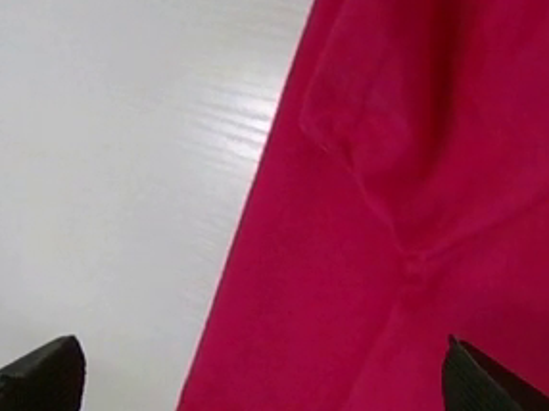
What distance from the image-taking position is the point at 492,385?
0.373ft

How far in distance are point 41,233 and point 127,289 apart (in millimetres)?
58

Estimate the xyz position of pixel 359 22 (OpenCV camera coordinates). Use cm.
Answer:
(2.9, -6.2, 26.1)

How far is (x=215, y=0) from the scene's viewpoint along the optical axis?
0.32 m

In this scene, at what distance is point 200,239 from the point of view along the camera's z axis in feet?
1.08

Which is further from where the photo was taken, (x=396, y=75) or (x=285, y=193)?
(x=285, y=193)

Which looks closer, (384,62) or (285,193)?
(384,62)

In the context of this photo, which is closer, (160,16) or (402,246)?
(402,246)

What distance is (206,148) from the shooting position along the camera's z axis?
0.33 metres

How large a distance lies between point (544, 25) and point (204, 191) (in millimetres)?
152

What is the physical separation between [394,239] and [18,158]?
0.661 ft

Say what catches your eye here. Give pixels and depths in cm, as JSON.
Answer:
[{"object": "red cloth", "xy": [503, 189], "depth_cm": 25.3}]

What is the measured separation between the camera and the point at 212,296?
32.5cm

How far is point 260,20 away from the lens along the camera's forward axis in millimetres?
314

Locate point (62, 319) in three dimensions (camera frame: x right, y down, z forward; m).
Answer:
(-0.103, 0.056, 0.366)

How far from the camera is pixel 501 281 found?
0.26 m

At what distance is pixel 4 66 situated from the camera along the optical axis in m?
0.38

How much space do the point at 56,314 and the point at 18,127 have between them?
3.69 inches
